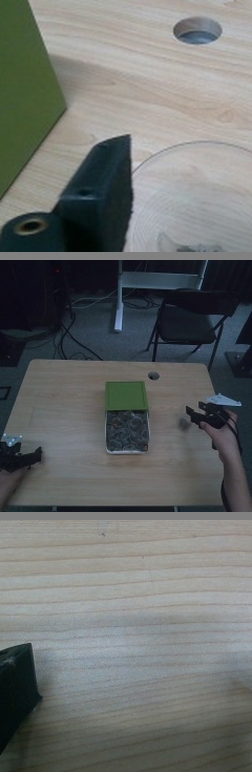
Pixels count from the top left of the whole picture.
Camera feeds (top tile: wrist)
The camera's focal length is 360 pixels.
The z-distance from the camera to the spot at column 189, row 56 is 34 centimeters.
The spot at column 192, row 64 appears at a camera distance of 33 centimeters.
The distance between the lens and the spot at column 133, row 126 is 29 centimeters.
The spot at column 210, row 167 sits 16 centimeters from the camera.
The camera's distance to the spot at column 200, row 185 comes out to 16 centimeters.
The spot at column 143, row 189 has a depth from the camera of 15 centimeters.
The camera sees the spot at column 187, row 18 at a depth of 38 centimeters.
